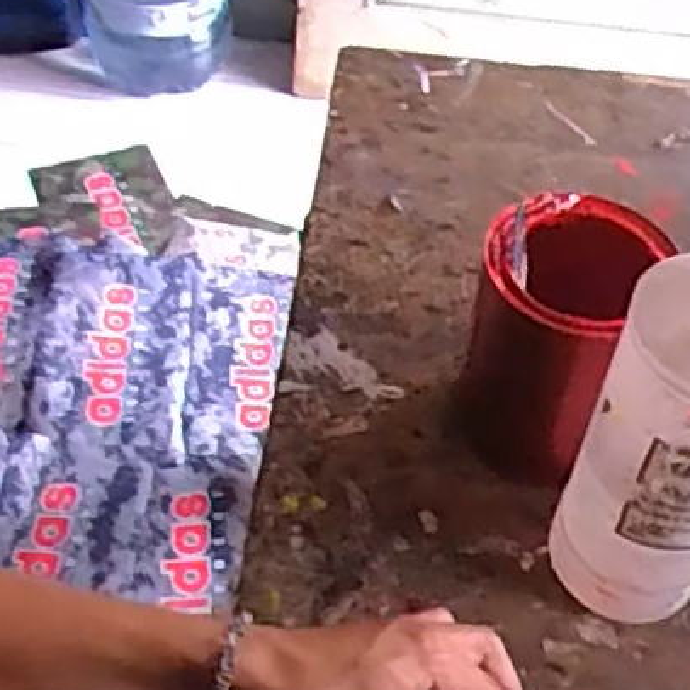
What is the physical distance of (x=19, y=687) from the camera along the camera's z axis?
451mm

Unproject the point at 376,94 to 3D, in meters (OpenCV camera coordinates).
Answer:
(0.026, -0.210, 0.917)

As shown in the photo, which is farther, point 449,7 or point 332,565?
point 449,7

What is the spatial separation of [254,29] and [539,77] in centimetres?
114.6

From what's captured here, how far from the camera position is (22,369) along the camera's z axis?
142.7 cm

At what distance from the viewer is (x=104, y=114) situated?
183.5 cm

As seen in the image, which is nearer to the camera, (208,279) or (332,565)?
(332,565)

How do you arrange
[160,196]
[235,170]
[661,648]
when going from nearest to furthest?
[661,648] → [160,196] → [235,170]

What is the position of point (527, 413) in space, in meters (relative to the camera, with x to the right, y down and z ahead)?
(0.107, 0.040, 0.652)

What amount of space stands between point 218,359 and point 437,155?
708 millimetres

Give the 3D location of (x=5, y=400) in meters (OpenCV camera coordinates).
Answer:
(-0.421, 0.068, 1.397)

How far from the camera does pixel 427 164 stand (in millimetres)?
859

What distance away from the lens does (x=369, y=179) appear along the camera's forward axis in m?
0.843

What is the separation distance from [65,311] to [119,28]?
0.543 m

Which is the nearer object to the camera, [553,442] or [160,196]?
[553,442]

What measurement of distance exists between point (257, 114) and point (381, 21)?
0.863 ft

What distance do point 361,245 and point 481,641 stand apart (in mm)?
338

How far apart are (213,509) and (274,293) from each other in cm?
38.7

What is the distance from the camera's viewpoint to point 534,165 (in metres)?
0.870

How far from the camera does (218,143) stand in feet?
6.198

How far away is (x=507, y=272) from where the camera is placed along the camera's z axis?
0.588m

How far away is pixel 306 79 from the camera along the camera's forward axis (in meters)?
1.913

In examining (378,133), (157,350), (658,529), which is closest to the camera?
(658,529)
